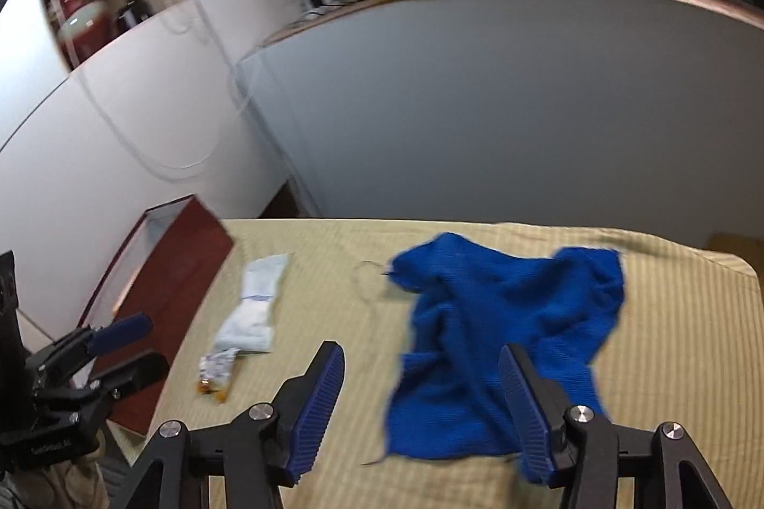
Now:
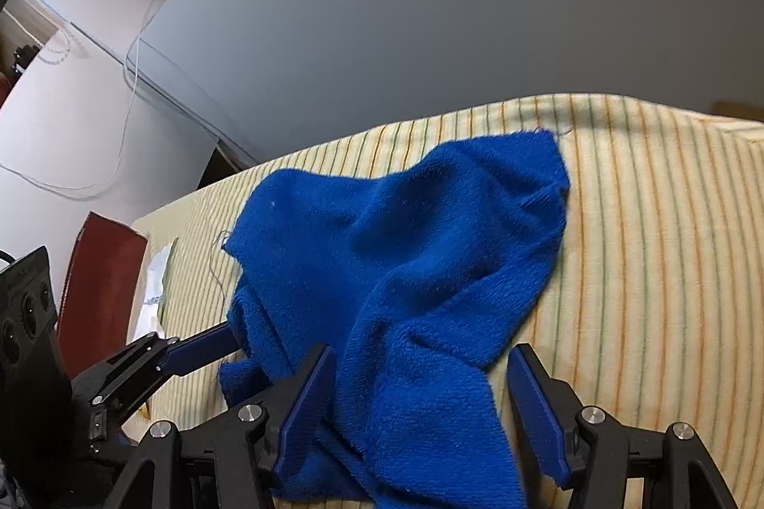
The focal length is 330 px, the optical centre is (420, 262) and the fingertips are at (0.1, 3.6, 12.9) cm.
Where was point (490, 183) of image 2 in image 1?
[589, 274]
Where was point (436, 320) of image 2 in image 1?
[562, 339]
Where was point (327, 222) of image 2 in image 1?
[488, 276]
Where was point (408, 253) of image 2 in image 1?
[543, 302]
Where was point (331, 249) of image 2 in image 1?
[492, 293]
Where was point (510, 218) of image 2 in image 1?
[596, 293]
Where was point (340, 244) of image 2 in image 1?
[495, 291]
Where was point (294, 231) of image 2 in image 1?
[472, 277]
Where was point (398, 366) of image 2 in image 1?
[547, 359]
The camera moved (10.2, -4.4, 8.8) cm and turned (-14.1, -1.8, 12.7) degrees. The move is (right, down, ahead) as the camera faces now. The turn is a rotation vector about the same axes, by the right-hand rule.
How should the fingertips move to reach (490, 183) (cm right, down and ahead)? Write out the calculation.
Match in image 1: (589, 274)
Lens distortion: too large to triangulate
Depth by eye ≈ 13.0 cm
Right of the camera ≈ 2.9 cm
Down from the camera ≈ -3.2 cm
From the fingertips = (right, down, depth) - fingertips = (2.9, -3.2, 13.0) - (0.1, 3.6, 12.9) = (2.8, -6.8, 0.1) cm
Between the fingers? no
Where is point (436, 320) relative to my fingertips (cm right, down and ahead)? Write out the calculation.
Match in image 1: (562, 339)
Lens distortion: too large to triangulate
Depth by eye ≈ 12.0 cm
Right of the camera = (x - centre x) × depth / focal length = (436 - 420) × 12.0 / 330 = 0.6 cm
Down from the camera = (y - centre y) × depth / focal length = (320 - 262) × 12.0 / 330 = 2.1 cm
From the fingertips = (right, down, depth) - fingertips = (0.6, 2.1, 12.0) - (0.1, 3.6, 12.9) = (0.5, -1.5, -0.9) cm
Between the fingers? maybe
